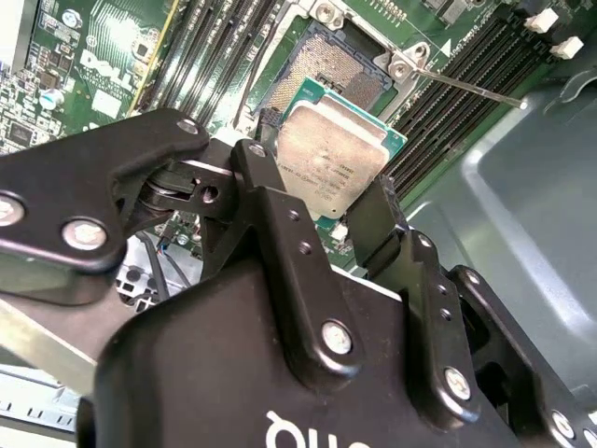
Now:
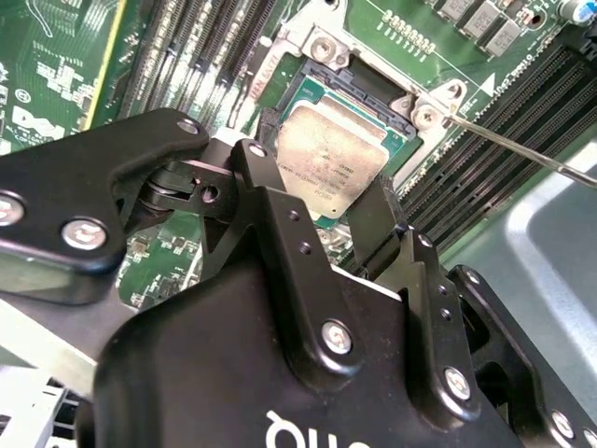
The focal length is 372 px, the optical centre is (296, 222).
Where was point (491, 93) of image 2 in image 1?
[448, 55]
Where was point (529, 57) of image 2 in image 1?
[475, 27]
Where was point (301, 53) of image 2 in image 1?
[308, 15]
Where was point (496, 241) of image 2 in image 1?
[454, 177]
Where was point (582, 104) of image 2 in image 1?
[514, 64]
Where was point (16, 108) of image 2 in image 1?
[84, 51]
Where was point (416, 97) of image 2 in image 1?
[392, 54]
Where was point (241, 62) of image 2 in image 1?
[262, 21]
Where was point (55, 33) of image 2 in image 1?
out of view
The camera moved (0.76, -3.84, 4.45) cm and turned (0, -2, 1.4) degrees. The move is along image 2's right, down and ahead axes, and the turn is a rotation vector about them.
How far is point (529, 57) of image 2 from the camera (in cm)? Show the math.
Same point in image 1: (475, 27)
Lens distortion: small
With the camera's turn undone = (475, 27) rotated by (0, 2, -1.4) degrees = (486, 19)
Parallax in x = 486 - 529 = -43 px
Pixels from centre = 486 - 296 = 190 px
Depth = (focal length * move right - pixels from centre * move ahead) / parallax = (372 * 0.76 - 190 * 4.45) / (-43) = (282.72 - 845.5) / (-43) = -562.78 / (-43) = 13.1 cm
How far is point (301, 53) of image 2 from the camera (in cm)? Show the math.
Same point in image 1: (308, 15)
Lens distortion: small
With the camera's turn undone = (308, 15) rotated by (0, 2, -1.4) degrees = (316, 14)
Parallax in y = 14 - 53 = -39 px
Pixels from centre = 14 - 222 = -208 px
Depth = (focal length * move down - pixels from centre * move ahead) / parallax = (372 * (-3.84) - (-208) * 4.45) / (-39) = (-1428.48 - (-925.6)) / (-39) = -502.88 / (-39) = 12.9 cm
